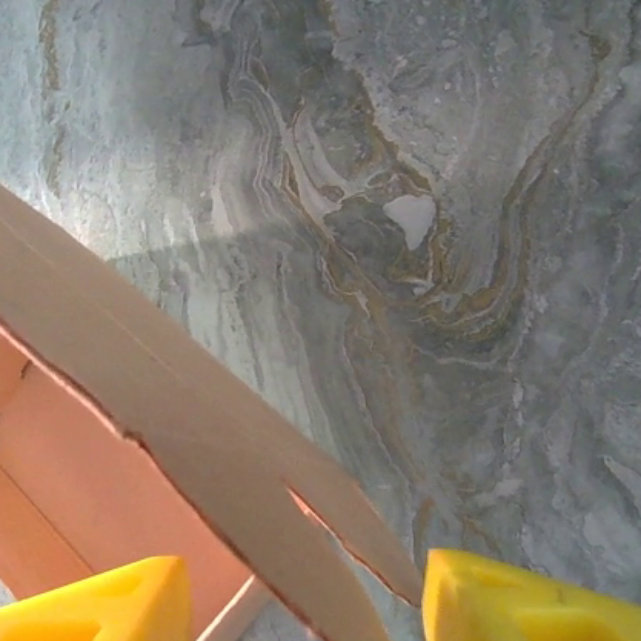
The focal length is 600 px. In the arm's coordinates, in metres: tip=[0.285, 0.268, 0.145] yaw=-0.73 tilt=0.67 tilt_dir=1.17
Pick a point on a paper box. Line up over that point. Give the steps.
Paper box: pixel (77, 434)
Going straight down, the gripper lands at: (394, 515)
Gap right in the picture ≈ -0.133 m
Gap up in the picture ≈ 0.033 m
Picture right, in the arm's axes = (cos(yaw), sin(yaw)) = (cos(-0.73), sin(-0.73)) = (0.745, -0.667)
Picture up, in the arm's axes = (-sin(yaw), cos(yaw)) = (0.667, 0.745)
Move = gap right * picture right + gap up * picture up = -0.133 * (0.745, -0.667) + 0.033 * (0.667, 0.745) = (-0.077, 0.113) m
New position = tip + move = (0.285, 0.268) + (-0.077, 0.113) = (0.208, 0.381) m
Distance to move = sqrt((-0.077)^2 + 0.113^2) = 0.137 m
Lined up before moving (within 0.02 m)? 0.137 >= 0.02, so no
